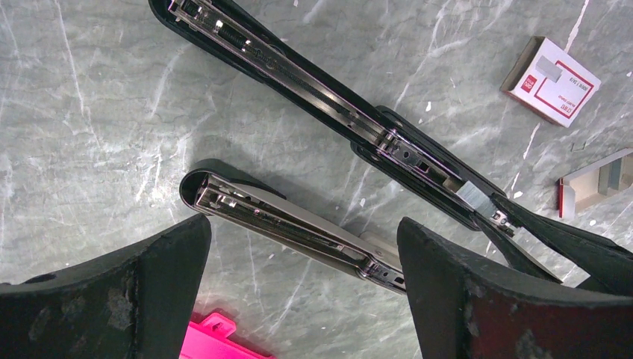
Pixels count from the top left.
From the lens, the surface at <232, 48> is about 6.3 inches away.
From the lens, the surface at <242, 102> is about 7.6 inches away.
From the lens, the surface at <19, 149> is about 6.9 inches away.
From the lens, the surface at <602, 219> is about 12.6 inches away.
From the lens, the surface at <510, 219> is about 8.8 inches away.
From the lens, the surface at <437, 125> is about 9.1 inches away.
